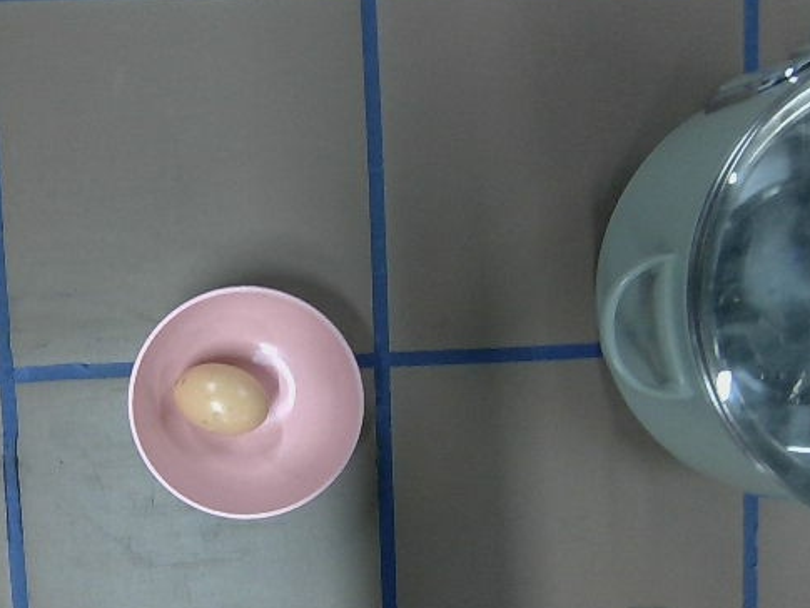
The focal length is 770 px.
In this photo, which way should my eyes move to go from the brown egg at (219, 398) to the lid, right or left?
right

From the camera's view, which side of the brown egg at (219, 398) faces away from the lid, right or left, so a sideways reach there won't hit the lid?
left

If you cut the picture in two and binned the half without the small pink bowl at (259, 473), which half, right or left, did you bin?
right

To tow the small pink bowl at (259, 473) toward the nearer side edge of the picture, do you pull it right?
no

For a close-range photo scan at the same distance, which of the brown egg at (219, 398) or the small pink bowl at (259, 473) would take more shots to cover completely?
the small pink bowl

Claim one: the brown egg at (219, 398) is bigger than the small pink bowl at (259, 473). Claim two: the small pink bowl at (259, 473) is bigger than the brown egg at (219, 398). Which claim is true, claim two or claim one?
claim two

